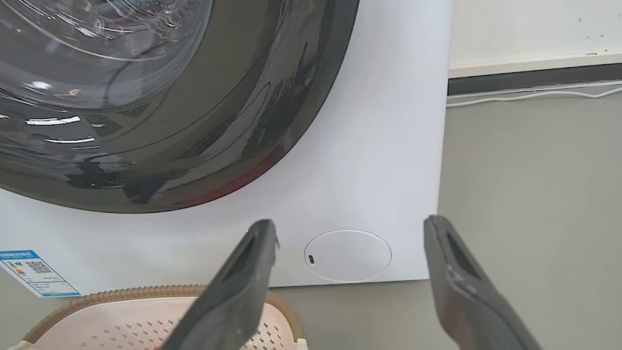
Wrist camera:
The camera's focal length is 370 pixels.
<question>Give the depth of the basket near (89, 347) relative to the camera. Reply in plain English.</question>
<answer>In camera coordinates, the basket near (89, 347) has a depth of 44.7 centimetres.</answer>
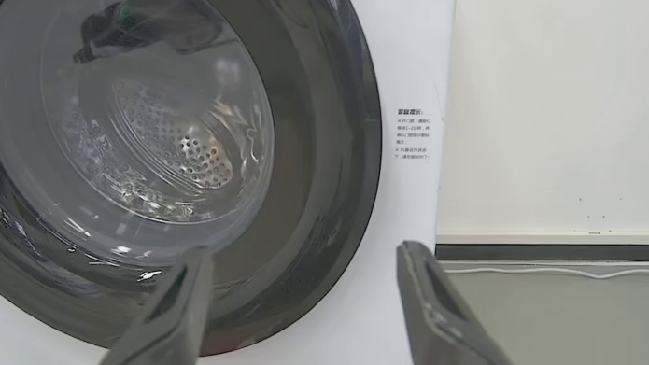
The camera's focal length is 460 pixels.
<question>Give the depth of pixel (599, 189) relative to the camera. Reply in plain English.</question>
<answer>In camera coordinates, pixel (599, 189) has a depth of 104.6 centimetres.</answer>
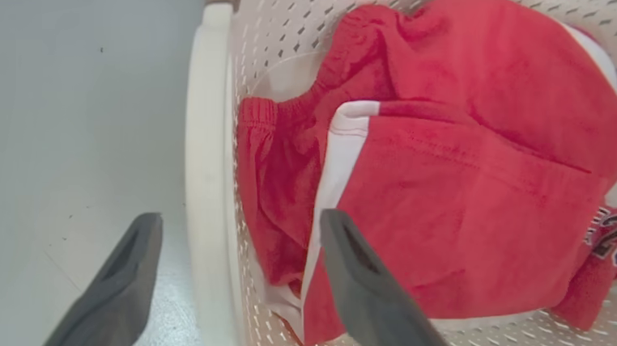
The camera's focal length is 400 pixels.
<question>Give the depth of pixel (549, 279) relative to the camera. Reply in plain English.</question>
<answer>In camera coordinates, pixel (549, 279) has a depth of 23.7 centimetres.</answer>
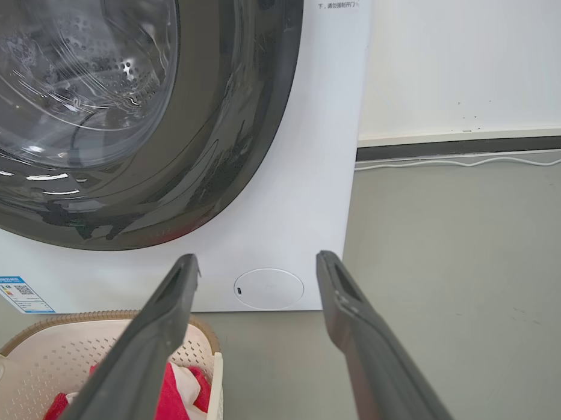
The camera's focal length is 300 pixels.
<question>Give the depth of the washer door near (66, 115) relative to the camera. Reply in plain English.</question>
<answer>In camera coordinates, the washer door near (66, 115) has a depth of 31.0 centimetres.</answer>
